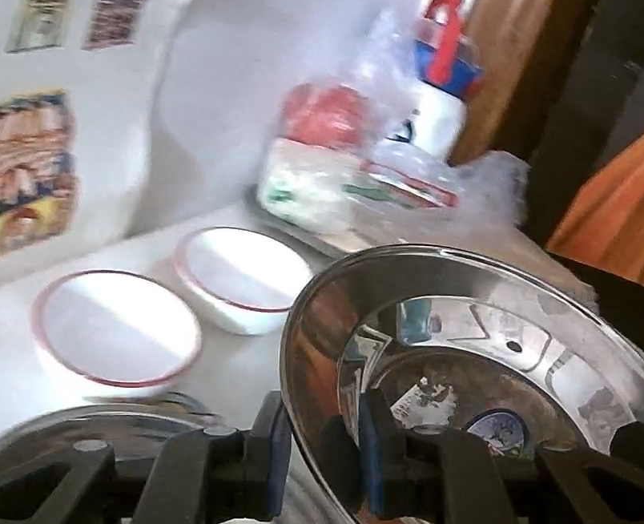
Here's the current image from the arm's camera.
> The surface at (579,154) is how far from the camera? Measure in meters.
0.825 meters
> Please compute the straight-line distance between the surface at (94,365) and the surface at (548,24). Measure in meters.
0.551 meters
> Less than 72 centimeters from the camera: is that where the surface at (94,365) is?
Yes
